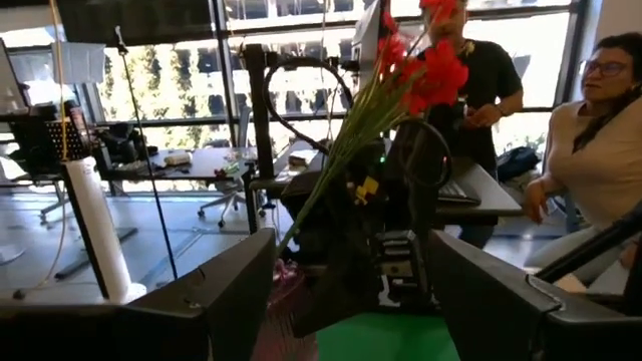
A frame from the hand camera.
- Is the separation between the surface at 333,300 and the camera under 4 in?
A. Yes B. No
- B
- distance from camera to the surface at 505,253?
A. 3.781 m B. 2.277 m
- B
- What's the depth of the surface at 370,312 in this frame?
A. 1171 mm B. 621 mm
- B
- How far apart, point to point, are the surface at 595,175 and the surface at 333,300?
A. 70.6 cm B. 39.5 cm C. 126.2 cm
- C
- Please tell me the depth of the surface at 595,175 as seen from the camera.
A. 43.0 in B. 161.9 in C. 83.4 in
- A
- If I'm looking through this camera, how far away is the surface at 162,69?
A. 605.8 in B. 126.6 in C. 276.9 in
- B
